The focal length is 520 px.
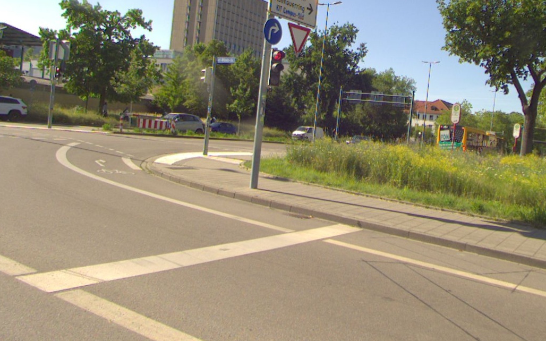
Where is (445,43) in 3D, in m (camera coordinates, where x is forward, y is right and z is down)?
(25.44, 8.67, -6.11)

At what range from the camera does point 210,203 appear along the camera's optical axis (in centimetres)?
1051

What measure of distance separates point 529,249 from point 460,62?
21.0 meters

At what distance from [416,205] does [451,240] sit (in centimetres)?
333

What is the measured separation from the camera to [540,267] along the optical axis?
7825mm

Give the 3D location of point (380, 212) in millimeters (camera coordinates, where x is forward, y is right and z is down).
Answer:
(10759, 2224, 826)

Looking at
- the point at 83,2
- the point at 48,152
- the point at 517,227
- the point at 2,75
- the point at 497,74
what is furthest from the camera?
the point at 83,2

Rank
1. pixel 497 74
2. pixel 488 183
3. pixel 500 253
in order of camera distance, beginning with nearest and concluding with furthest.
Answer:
pixel 500 253 → pixel 488 183 → pixel 497 74

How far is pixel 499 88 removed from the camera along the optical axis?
24.0m

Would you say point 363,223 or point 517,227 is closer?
point 363,223

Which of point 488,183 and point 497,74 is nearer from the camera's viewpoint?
point 488,183

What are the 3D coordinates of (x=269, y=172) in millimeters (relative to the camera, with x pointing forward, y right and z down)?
(15124, -90, 60)

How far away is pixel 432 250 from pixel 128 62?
4960 centimetres

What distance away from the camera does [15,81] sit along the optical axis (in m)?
49.7

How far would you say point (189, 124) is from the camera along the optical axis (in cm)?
3782

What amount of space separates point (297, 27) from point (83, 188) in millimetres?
5846

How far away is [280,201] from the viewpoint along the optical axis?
11.0 metres

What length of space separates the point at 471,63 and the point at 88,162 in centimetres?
2049

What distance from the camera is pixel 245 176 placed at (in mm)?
14598

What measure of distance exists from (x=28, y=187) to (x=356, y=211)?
6153mm

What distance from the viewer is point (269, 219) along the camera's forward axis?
9.51 m

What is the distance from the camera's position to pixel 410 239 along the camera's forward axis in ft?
29.8

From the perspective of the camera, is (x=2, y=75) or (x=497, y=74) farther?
(x=2, y=75)
